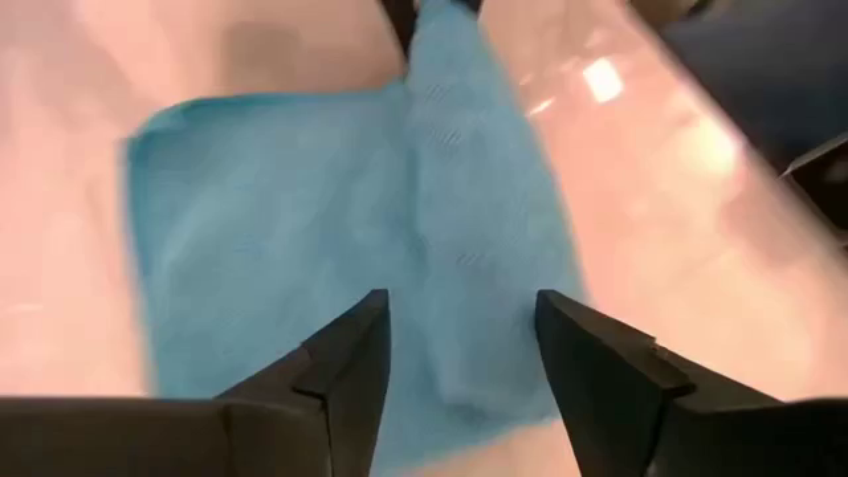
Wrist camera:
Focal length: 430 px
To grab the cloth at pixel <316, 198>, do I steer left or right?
Left, as far as I can tell.
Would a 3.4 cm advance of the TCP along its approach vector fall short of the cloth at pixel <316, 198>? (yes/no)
yes
